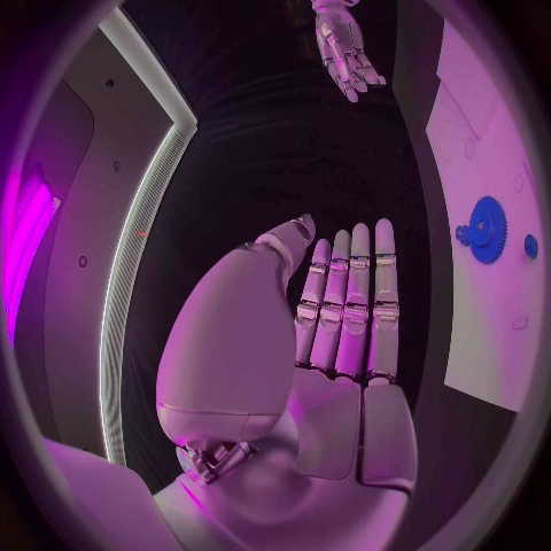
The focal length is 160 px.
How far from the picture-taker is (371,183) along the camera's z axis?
57.5cm

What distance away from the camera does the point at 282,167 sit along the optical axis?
0.734 meters

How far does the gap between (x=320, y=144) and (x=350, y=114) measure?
0.979 ft

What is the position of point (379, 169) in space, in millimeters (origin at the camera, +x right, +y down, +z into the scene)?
(487, -407, 574)

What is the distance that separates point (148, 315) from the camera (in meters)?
0.802

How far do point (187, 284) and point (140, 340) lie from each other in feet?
1.747

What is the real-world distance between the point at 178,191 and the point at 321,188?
41.36 inches

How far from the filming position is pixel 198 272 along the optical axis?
2.489 ft

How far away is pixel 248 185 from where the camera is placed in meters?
0.775

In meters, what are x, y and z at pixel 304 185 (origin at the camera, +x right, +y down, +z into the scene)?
(0.132, -0.342, 0.675)

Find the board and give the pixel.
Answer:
(495, 286)

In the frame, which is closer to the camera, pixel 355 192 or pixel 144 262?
pixel 355 192

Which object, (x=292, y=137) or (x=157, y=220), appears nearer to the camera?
(x=292, y=137)

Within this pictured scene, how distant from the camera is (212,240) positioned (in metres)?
0.776

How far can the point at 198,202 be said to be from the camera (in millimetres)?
884

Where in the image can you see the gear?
(487, 212)

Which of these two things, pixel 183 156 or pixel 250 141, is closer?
pixel 250 141

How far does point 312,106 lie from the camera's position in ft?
2.522

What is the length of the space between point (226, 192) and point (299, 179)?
416mm
